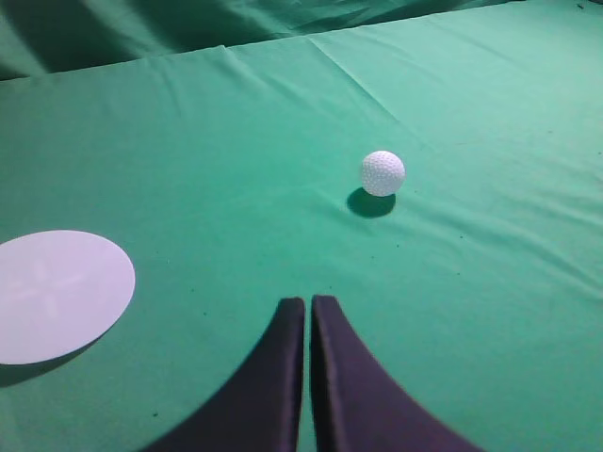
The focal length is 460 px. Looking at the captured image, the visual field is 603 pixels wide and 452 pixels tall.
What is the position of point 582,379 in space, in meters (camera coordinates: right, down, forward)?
(0.171, 0.103, 0.285)

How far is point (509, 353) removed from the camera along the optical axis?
298mm

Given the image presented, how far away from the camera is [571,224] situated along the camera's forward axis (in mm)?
389

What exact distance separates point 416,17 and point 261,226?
0.570 metres

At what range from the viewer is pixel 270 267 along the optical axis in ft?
1.165

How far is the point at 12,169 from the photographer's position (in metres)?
0.459

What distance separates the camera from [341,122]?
0.524 metres

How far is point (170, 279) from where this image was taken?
34.8cm

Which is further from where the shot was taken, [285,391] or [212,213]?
[212,213]

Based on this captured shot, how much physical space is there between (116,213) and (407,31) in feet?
1.794

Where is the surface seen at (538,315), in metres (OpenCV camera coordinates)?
(0.162, 0.072, 0.320)

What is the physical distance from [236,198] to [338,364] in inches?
13.62

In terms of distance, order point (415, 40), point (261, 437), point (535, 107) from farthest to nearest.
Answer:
1. point (415, 40)
2. point (535, 107)
3. point (261, 437)

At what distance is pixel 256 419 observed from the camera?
6.7cm

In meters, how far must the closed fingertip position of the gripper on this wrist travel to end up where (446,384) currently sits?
0.197

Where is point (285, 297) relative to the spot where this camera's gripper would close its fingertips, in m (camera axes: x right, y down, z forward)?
(-0.014, 0.031, 0.213)

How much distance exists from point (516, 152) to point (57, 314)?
433mm

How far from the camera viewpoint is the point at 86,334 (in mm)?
307

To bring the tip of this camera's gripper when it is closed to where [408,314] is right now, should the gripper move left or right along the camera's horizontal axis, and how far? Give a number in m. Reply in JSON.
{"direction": "right", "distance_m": 0.071}

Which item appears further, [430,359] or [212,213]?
[212,213]

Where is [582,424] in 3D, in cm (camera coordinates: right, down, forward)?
(15.9, 12.1, 26.4)

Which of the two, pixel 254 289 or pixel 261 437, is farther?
pixel 254 289

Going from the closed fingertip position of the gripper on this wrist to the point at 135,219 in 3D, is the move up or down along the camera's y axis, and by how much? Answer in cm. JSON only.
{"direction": "up", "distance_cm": 2.4}

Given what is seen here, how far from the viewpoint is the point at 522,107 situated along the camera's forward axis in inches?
21.38

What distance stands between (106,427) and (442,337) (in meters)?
0.211

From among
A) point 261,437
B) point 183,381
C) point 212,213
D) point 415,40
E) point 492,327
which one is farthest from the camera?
point 415,40

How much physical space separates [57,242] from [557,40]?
2.378 ft
